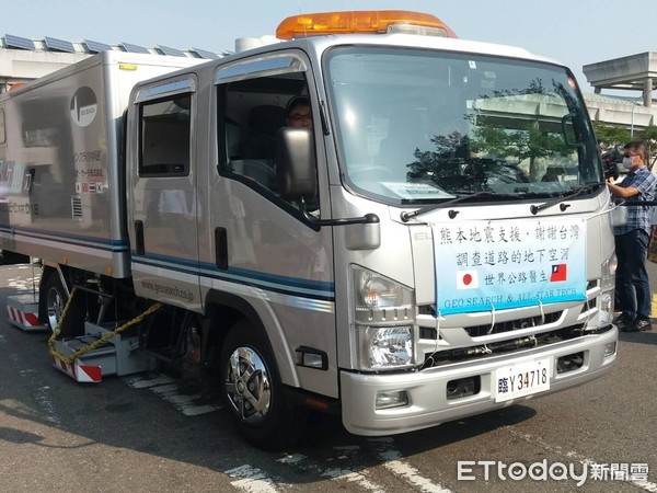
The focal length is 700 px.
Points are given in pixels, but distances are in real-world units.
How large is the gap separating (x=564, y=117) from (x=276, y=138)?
6.41ft

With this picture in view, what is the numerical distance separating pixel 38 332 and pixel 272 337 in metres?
5.18

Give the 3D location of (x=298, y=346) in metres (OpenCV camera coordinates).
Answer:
(-0.16, 0.54, 3.79)

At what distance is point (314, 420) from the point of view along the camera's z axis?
4.20 m

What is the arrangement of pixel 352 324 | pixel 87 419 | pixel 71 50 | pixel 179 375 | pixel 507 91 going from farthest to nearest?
pixel 71 50
pixel 179 375
pixel 87 419
pixel 507 91
pixel 352 324

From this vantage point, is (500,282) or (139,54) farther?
(139,54)

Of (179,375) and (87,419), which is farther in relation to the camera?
(179,375)

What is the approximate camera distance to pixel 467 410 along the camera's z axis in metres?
3.63

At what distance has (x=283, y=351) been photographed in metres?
3.88

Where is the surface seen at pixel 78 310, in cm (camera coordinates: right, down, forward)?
(-249, 64, 699)

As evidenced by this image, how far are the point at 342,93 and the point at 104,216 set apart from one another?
9.21 feet

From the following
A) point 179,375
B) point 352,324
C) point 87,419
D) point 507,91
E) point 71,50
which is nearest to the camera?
point 352,324

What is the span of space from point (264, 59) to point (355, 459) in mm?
2388

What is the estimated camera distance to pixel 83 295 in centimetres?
693

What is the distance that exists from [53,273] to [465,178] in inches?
206

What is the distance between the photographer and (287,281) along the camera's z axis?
3824mm

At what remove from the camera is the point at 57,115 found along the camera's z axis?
6.35 m

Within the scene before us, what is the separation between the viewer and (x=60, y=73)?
6.19m

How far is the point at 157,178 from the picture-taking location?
4965mm

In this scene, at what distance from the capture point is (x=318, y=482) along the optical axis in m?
3.88

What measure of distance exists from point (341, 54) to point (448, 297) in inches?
54.3

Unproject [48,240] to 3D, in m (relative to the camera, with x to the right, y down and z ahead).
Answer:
(-2.77, -0.06, 6.95)
